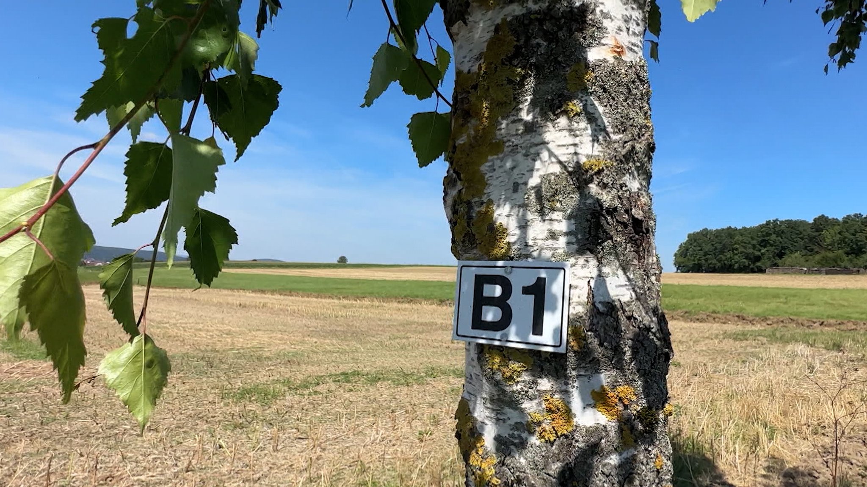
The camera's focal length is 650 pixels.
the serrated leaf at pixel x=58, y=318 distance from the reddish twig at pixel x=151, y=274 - 8.9 cm
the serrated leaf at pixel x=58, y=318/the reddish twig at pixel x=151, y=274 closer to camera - the serrated leaf
